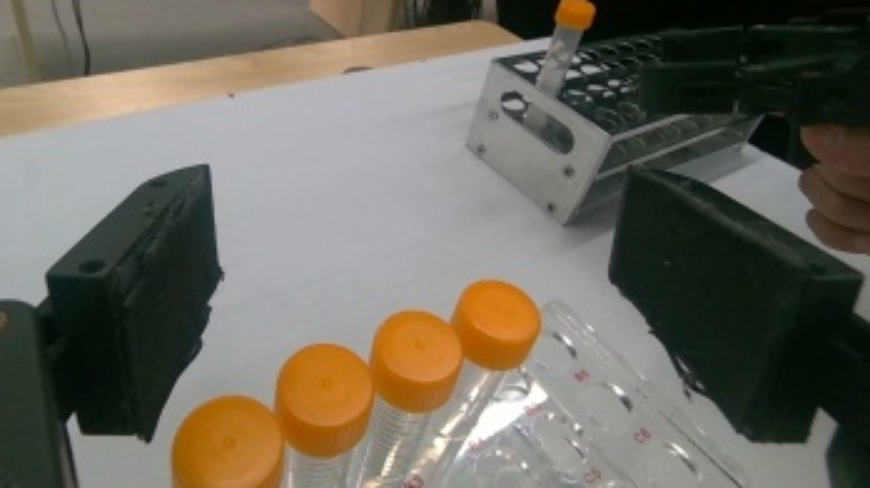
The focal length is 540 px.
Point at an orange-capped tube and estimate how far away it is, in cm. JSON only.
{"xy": [228, 444], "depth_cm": 9.9}
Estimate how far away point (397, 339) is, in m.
0.123
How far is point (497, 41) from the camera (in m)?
0.652
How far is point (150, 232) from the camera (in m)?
0.075
